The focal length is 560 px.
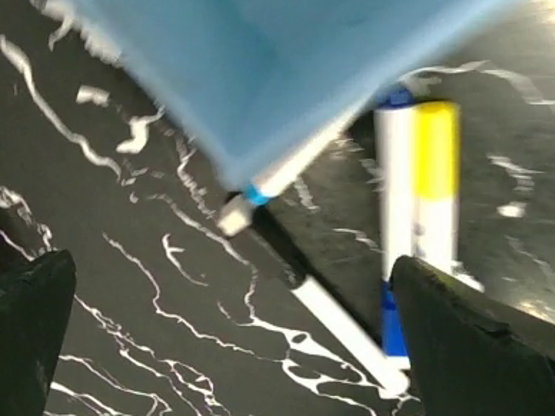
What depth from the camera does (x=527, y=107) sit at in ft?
0.585

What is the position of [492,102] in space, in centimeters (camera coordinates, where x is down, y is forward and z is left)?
(-3.3, 17.8, -6.7)

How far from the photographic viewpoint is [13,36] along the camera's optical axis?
0.595ft

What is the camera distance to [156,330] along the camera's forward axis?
0.243 metres

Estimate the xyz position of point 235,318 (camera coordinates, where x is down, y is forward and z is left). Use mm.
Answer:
(46, 234, 18)

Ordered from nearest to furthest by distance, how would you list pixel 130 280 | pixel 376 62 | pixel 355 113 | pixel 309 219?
pixel 376 62
pixel 355 113
pixel 309 219
pixel 130 280

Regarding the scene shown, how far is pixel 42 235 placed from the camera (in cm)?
22.3

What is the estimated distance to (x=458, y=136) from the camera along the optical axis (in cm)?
18.5

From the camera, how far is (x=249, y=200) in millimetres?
196

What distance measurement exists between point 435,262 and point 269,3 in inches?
4.14

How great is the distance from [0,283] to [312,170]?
11.3 centimetres

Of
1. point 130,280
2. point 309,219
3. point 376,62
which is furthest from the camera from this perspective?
point 130,280

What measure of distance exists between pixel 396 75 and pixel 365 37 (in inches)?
0.63

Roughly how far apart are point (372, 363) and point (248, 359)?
5.4 cm

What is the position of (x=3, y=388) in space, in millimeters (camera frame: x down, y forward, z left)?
(34, 101, 51)

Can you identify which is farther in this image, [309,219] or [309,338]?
[309,338]

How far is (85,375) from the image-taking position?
0.861 feet

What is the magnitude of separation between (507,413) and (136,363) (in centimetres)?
19.7

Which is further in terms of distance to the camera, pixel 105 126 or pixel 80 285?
pixel 80 285

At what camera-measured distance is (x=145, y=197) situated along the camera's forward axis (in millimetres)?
208

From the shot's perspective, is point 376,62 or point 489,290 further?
point 489,290

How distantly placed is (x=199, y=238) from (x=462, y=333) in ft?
0.417

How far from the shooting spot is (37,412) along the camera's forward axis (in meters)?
0.120
